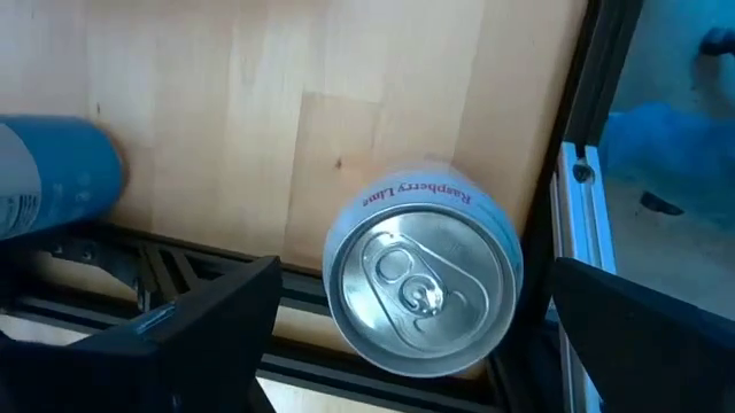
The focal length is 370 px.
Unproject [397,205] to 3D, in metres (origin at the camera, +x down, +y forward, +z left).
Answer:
(-0.001, 0.113, -0.008)

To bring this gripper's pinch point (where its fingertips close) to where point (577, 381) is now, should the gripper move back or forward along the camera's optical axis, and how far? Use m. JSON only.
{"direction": "forward", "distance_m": 0.032}

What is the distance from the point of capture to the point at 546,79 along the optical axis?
0.651ft

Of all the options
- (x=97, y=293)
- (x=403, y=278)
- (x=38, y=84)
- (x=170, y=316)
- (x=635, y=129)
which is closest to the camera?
(x=170, y=316)

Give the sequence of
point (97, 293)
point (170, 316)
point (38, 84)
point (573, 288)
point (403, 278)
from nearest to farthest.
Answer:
point (170, 316) → point (573, 288) → point (403, 278) → point (38, 84) → point (97, 293)

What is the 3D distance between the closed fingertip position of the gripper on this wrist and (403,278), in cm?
0.4

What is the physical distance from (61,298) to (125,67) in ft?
0.552

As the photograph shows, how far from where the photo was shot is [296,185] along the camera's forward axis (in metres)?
0.231

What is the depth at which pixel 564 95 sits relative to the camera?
0.648 ft

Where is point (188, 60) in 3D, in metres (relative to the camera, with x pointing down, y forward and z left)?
(-0.089, 0.219, 0.108)

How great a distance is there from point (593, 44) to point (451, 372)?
0.571 ft

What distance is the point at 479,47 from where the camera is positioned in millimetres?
199

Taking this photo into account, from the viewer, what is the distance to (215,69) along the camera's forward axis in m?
0.219

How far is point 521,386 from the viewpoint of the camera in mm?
173

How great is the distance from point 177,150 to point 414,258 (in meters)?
0.191

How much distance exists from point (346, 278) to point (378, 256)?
0.042ft

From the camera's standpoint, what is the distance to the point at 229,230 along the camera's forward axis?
9.64 inches

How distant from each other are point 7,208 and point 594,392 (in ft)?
0.891

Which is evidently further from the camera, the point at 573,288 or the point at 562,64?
the point at 562,64

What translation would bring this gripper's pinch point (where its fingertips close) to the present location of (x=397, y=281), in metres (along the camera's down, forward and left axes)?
(0.003, 0.004, 0.002)

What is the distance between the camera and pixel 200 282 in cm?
20.7

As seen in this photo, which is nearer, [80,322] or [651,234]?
[651,234]

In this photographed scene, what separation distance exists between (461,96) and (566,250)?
0.320 feet

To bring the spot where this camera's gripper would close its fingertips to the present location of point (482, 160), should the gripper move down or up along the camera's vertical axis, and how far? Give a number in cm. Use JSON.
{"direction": "up", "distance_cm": 4.8}

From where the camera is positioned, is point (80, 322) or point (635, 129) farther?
point (80, 322)

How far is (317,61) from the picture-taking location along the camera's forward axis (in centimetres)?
21.1

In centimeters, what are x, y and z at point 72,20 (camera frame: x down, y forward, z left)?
(-11.4, 22.1, 17.9)
